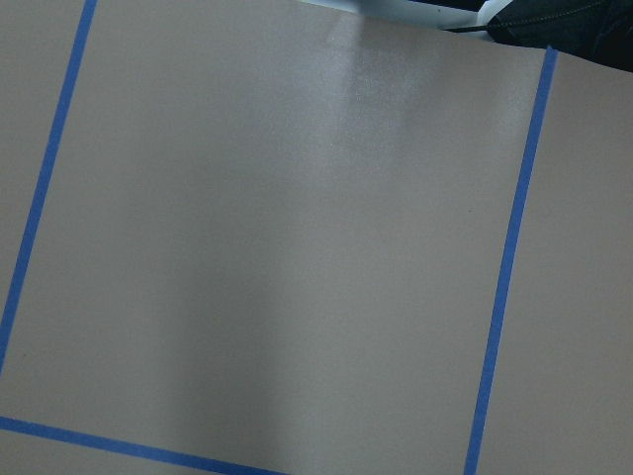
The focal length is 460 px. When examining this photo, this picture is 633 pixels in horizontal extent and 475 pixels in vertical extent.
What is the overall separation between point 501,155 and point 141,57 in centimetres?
32.2

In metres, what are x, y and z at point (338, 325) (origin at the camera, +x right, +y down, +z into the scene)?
(0.019, 0.075, 0.384)

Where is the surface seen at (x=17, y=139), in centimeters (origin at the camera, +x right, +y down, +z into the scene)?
(-25.4, -8.2, 38.6)

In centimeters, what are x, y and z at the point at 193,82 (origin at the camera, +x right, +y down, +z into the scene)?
(-10.6, -13.2, 39.2)

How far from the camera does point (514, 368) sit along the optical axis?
38.5cm

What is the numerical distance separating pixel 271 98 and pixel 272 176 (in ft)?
0.223

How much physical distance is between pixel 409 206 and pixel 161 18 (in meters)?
0.269

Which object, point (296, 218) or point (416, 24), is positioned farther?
point (416, 24)

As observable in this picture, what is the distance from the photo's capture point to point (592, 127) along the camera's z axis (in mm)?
398

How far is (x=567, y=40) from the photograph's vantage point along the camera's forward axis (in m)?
0.412

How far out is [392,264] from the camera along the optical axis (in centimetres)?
38.8

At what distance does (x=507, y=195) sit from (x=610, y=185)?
0.299ft

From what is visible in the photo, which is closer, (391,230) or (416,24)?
(391,230)

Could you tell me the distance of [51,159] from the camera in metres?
0.386

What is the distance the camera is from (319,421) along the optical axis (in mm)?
379

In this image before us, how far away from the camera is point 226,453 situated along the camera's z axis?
0.375 meters

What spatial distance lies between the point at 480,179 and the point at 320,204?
139mm

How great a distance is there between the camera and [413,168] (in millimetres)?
392

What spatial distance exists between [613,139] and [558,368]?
205mm

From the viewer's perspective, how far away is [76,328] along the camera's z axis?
378 mm
